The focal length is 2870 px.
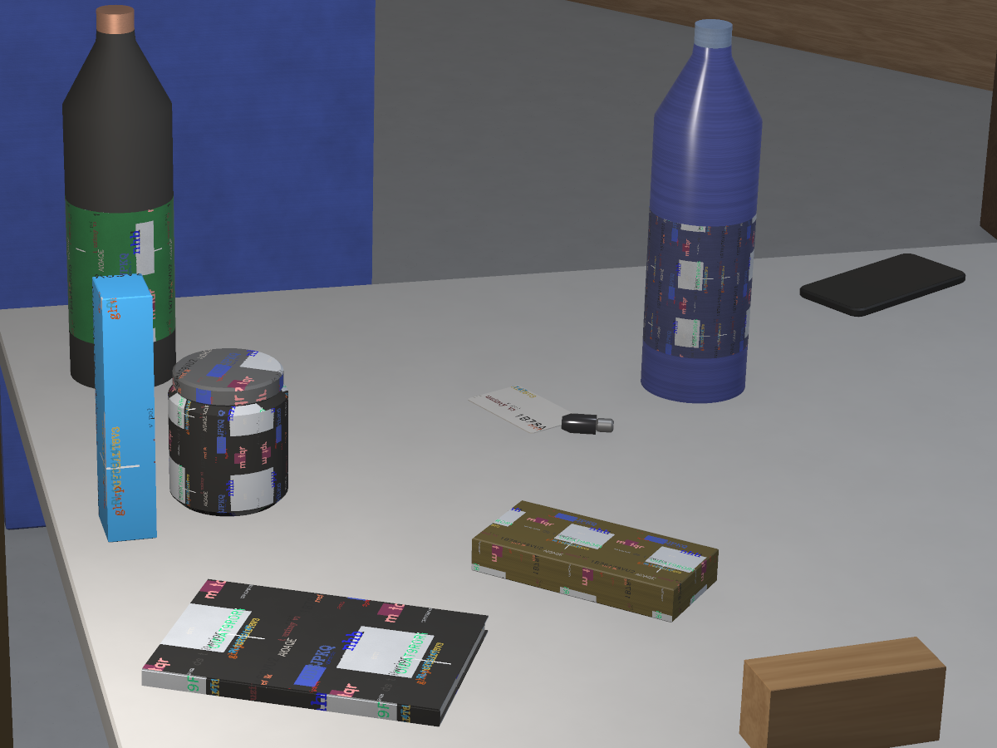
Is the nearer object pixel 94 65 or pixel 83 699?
pixel 94 65

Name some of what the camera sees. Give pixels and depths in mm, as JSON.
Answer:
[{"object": "plug", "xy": [586, 424], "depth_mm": 2300}, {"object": "book", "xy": [318, 652], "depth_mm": 1925}]

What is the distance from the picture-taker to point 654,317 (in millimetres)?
2367

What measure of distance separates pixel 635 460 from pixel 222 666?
1.573 feet

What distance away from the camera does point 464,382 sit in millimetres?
2402

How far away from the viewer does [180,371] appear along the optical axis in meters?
2.13

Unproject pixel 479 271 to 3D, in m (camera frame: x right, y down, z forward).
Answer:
(-0.032, -0.173, 4.837)

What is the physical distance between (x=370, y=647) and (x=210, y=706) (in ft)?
0.40

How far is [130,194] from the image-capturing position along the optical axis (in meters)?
2.30

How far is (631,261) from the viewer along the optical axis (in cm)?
490.4

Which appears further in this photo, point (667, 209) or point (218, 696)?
point (667, 209)

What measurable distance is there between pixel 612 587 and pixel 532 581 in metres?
0.06

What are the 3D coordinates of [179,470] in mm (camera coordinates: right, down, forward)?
(-238, 72, 2143)

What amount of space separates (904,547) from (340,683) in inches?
18.88

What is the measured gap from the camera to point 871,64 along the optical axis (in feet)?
19.91

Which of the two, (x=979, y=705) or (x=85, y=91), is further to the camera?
(x=85, y=91)

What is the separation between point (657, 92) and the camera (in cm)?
583.8

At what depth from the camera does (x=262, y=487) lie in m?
2.14
